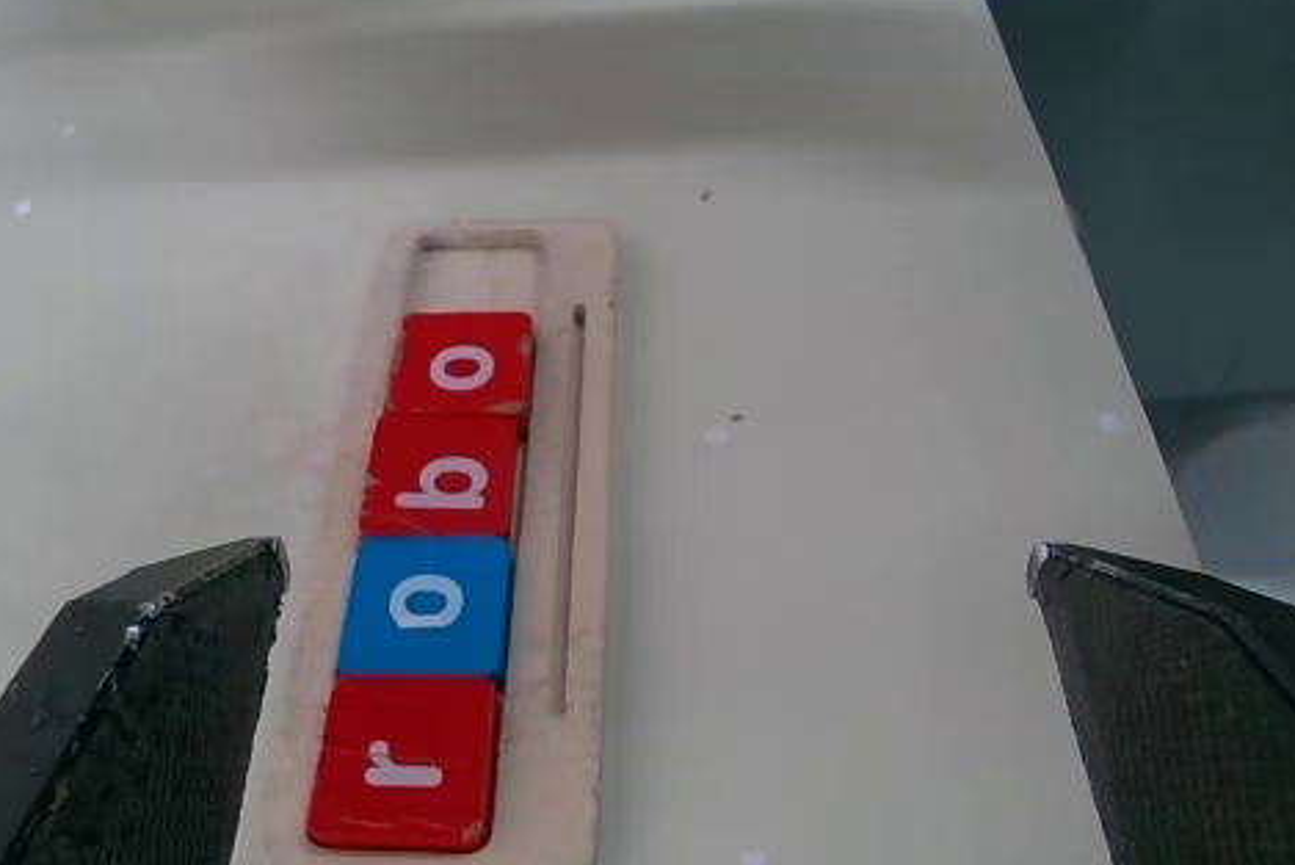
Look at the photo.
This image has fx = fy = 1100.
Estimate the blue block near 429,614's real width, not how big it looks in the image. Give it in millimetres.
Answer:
Approximately 31 millimetres.
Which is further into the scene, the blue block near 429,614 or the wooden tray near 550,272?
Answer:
The wooden tray is further.
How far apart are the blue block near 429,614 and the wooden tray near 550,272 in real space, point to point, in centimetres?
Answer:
Just about 10.0 centimetres.
